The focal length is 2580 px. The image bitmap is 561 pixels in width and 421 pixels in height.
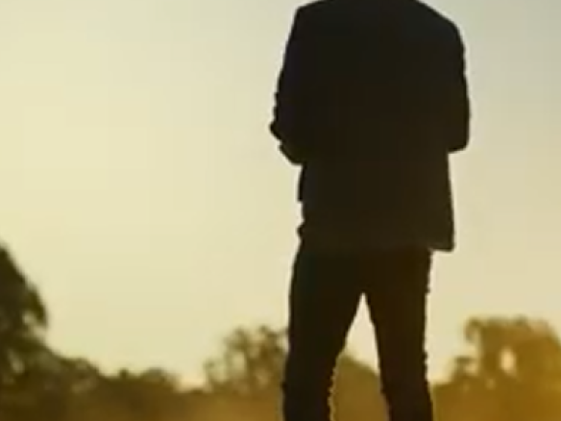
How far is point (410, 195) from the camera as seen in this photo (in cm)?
907

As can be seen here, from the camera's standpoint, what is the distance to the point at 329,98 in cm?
903

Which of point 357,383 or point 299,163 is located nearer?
point 299,163

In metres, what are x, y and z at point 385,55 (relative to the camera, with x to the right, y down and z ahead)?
(0.37, -0.54, 9.05)

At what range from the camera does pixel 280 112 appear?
914 centimetres

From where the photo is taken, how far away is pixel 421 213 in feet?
29.8

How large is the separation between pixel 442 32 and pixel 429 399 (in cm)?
131

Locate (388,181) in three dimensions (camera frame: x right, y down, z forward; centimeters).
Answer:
(38, -10, 904)

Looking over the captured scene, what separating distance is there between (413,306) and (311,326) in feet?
1.21

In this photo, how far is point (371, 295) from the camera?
30.1 ft

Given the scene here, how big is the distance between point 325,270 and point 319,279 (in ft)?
0.13

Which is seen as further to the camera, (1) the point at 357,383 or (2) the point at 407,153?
(1) the point at 357,383

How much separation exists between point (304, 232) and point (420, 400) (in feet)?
2.40

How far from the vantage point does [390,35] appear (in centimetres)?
909

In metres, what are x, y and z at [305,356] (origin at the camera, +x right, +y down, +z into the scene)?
(0.09, 0.51, 9.11)

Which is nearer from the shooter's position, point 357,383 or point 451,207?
point 451,207

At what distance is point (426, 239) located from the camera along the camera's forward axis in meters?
9.08

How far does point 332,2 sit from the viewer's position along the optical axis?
913 cm

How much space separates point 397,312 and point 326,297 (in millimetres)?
259

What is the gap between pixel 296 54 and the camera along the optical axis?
9.06 meters

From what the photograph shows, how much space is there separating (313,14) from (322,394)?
133 centimetres
